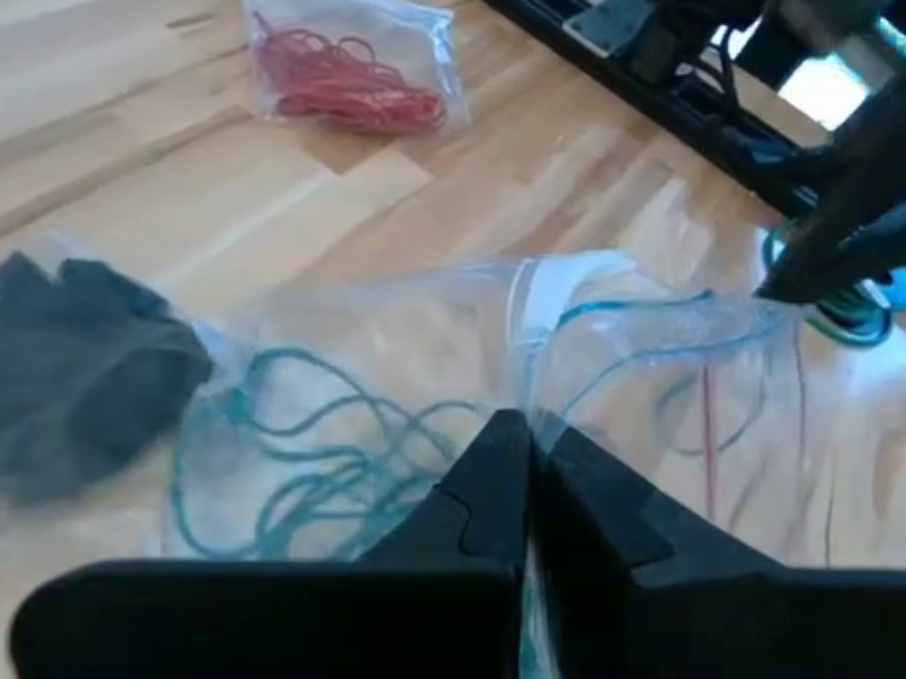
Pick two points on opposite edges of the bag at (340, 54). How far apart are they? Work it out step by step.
Real size ≈ 14.5 cm
Edge pixels: (253, 54), (453, 54)
Size in pixels = 453 - 253 = 200 px
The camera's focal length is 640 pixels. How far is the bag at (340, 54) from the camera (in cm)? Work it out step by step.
Distance = focal length × real size / size in pixels = 640 × 14.5 / 200 = 46.4 cm
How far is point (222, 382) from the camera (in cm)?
30.4
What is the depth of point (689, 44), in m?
0.515
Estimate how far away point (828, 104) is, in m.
0.658
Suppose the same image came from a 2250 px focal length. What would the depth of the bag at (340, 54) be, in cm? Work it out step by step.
Distance = focal length × real size / size in pixels = 2250 × 14.5 / 200 = 163.1 cm
